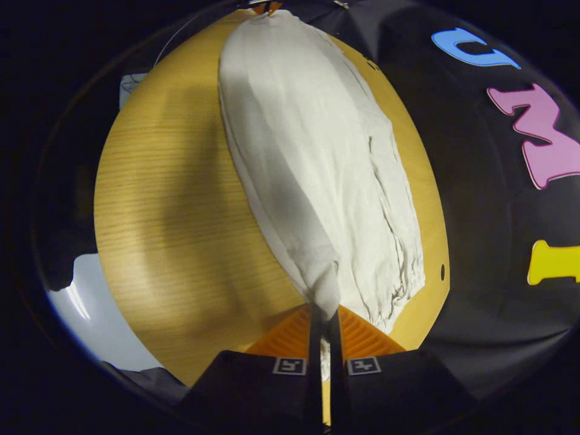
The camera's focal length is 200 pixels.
The spot at pixel <435, 273> has a depth from the camera of 37 centimetres.
Of the pair the spot at pixel <283, 268> and the spot at pixel <445, 170>, the one farther out is the spot at pixel <445, 170>.
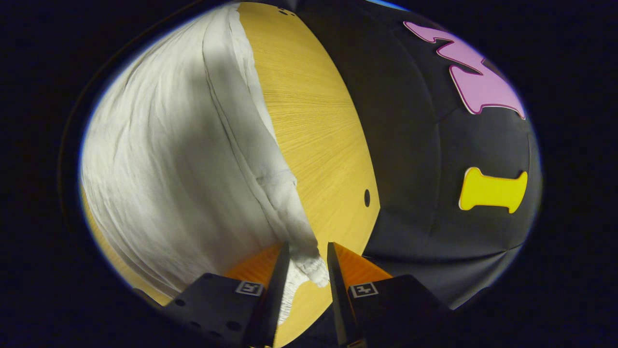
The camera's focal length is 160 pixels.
The spot at pixel <247, 273> has a depth from the camera of 8 centimetres.
Of the pair the spot at pixel <337, 179> and the spot at pixel <299, 162>, the one farther out is the spot at pixel <337, 179>.
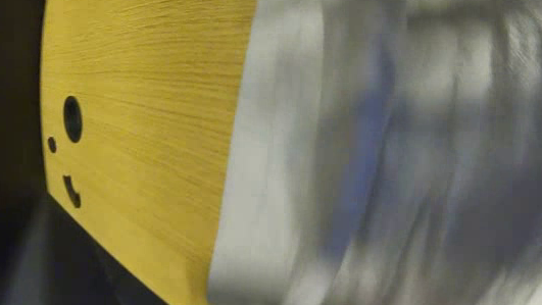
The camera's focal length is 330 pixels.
The spot at pixel <385, 51> has a depth from the camera of 12 centimetres.
Of the pair the spot at pixel <374, 39> and the spot at pixel <304, 208>, the one farther out is the spot at pixel <304, 208>.
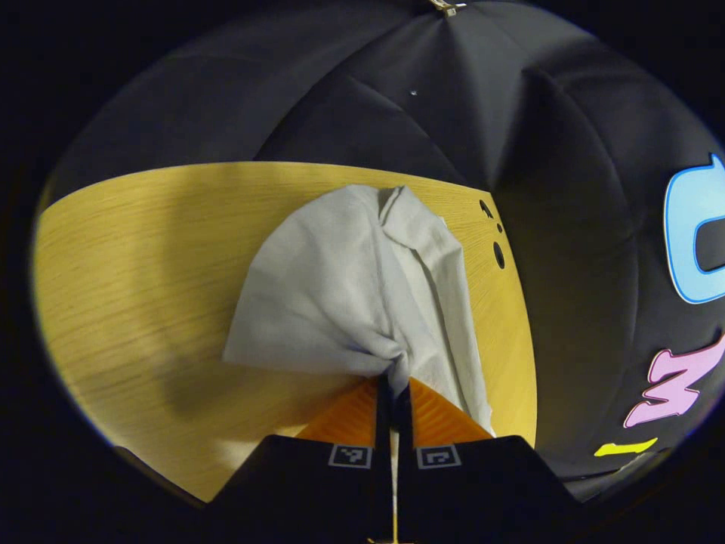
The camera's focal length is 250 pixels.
The spot at pixel <495, 106> has a depth from the camera of 32 centimetres.
Of the pair the spot at pixel <241, 217> and the spot at pixel <514, 415>, the one farther out is the spot at pixel <514, 415>.
